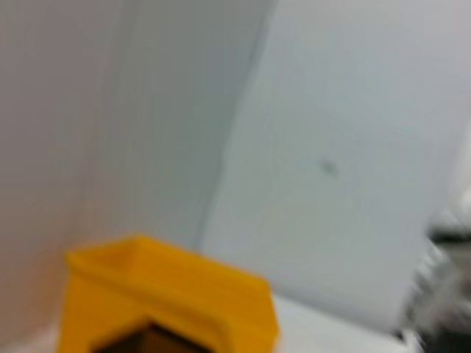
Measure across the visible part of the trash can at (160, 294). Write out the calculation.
True span ≈ 22.5 cm
Edge pixels: (65, 294), (270, 294)
Span in the image = 270 - 65 = 205 px
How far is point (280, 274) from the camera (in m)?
0.861
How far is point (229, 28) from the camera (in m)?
0.728
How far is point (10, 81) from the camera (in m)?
0.376
